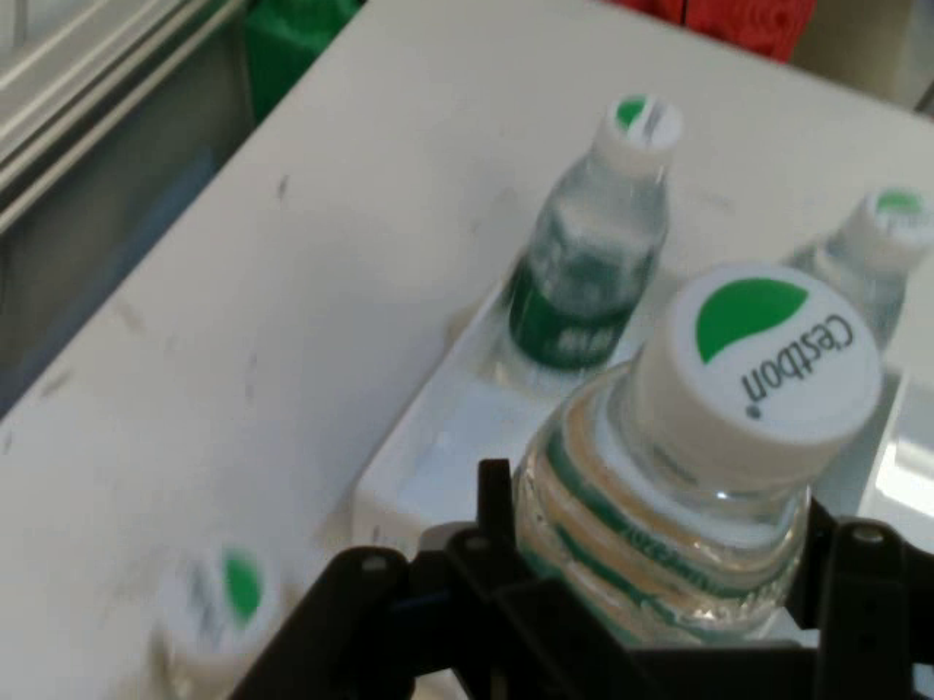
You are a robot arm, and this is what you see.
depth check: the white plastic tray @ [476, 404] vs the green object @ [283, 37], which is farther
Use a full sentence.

Comparing how far the white plastic tray @ [476, 404] and the green object @ [283, 37] are from the camera, the farther is the green object.

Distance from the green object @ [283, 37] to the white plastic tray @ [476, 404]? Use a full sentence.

The segment joining the white plastic tray @ [476, 404] and the green object @ [283, 37] has a length of 48.1 centimeters.

